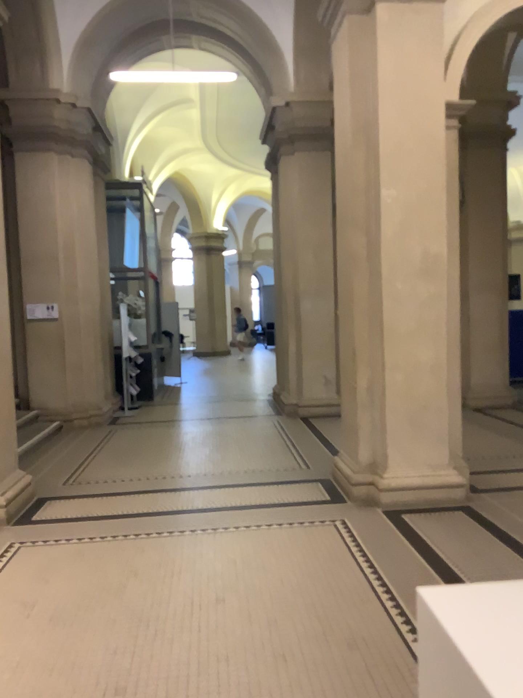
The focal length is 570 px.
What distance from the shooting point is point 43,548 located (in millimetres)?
3904

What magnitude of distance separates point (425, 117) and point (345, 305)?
1.60 m

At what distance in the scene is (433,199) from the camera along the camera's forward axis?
4520mm

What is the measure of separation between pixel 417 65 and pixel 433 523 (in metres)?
3.48

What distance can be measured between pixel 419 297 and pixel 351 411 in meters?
1.14

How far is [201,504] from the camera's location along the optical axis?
465 cm

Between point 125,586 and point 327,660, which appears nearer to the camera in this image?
point 327,660

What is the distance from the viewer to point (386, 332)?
4531mm

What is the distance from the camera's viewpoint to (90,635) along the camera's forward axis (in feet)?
9.25

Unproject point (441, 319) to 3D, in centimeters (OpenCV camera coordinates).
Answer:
(144, -18, 456)

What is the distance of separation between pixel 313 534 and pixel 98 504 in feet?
5.92

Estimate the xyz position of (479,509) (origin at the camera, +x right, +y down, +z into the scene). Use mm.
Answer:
(1681, 1292, 4391)

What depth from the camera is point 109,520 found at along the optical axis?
14.3ft

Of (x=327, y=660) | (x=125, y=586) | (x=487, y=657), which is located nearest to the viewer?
(x=487, y=657)

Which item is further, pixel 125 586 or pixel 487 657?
pixel 125 586

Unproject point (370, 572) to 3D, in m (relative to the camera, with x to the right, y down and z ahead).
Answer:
(0.66, 1.38, 3.41)

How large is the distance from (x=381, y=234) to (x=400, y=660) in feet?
9.79

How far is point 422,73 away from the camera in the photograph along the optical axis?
4453 millimetres

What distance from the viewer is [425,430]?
4605 mm

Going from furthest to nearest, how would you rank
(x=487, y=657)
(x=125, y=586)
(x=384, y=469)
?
1. (x=384, y=469)
2. (x=125, y=586)
3. (x=487, y=657)

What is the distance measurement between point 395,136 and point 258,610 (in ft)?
11.5

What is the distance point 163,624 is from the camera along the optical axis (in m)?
2.91
